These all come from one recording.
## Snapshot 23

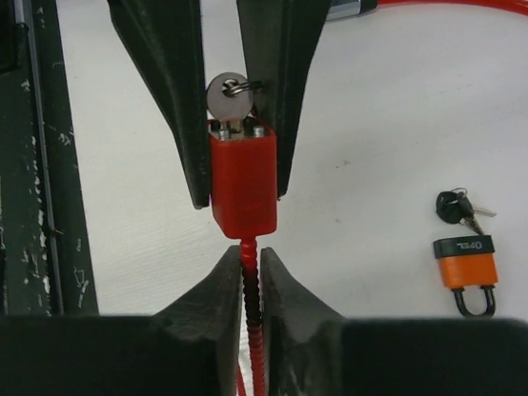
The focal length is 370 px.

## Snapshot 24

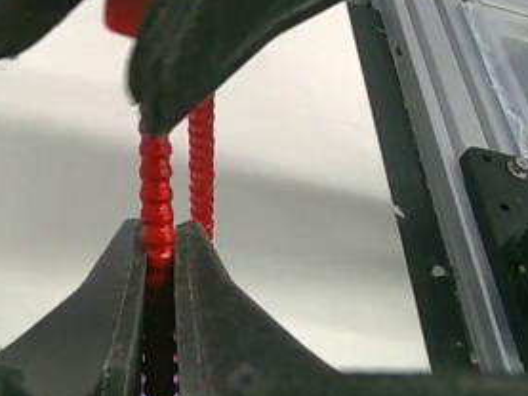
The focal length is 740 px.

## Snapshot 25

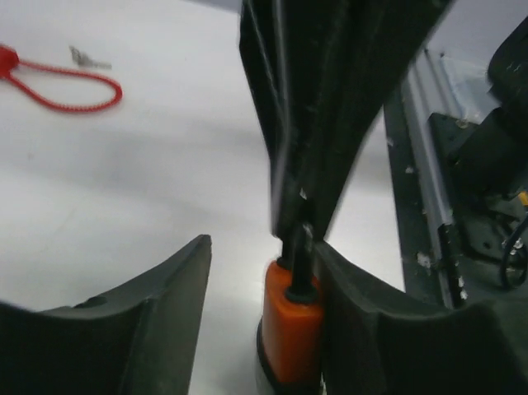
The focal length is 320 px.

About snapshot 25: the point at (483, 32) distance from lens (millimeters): 498
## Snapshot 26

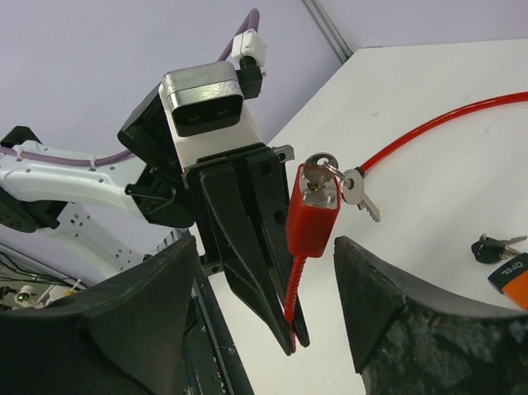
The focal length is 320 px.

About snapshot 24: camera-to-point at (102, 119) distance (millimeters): 411
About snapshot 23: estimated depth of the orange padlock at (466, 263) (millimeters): 315
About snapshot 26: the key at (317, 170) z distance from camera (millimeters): 130
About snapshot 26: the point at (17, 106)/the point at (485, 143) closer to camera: point at (485, 143)
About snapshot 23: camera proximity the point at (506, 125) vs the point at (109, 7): point at (109, 7)
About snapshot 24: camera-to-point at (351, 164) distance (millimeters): 461
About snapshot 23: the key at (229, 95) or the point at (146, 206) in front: key at (229, 95)
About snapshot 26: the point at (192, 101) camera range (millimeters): 172
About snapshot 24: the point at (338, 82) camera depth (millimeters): 512
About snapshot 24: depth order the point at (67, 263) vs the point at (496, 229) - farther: point at (496, 229)
